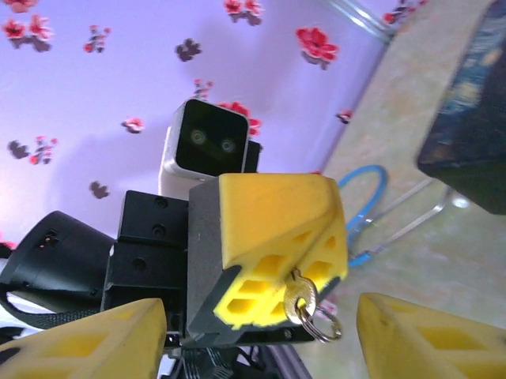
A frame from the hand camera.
For the fingertips to be even with the small key at (301, 288), the arm must advance 0.010 m.
The left/right displacement of the small key at (301, 288) relative to the tool tip is 0.014 m right.
